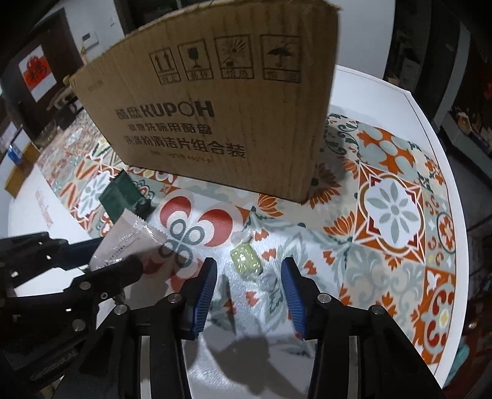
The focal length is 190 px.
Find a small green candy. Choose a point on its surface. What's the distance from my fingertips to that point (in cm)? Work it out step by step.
Where the fingertips would meet: pixel (250, 263), depth ≈ 12.9 cm
Small green candy: pixel (245, 257), depth ≈ 13.6 cm
Forward = object depth - fingertip depth = 13.6 - 12.9 = 0.7 cm
Right of the fingertips ≈ -0.4 cm
Down from the fingertips ≈ -0.3 cm
Distance = √(forward² + right² + down²) = √(0.7² + (-0.4)² + (-0.3)²) = 0.9 cm
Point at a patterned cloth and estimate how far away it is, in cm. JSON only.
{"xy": [393, 209], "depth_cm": 15.0}
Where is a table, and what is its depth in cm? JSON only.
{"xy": [384, 92], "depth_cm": 27.6}
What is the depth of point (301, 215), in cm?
15.8
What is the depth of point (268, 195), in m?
0.17
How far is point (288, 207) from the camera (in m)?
0.16
